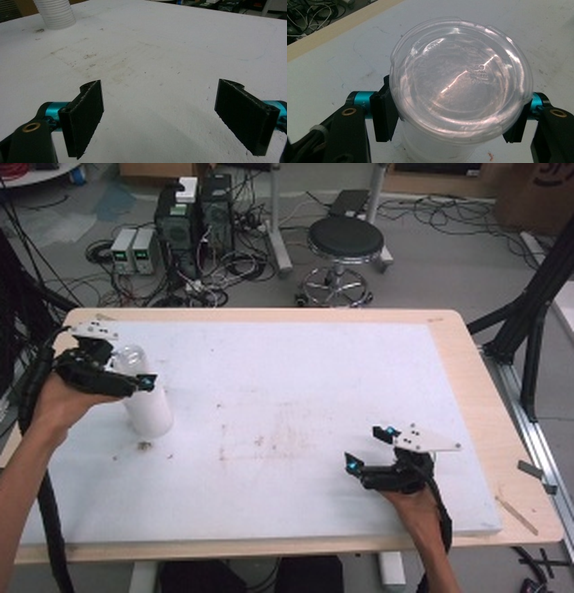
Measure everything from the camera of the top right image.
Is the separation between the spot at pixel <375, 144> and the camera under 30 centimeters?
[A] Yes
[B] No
A
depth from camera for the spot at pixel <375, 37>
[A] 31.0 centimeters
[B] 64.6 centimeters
A
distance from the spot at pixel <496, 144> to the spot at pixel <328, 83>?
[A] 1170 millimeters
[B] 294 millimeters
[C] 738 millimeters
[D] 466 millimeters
B
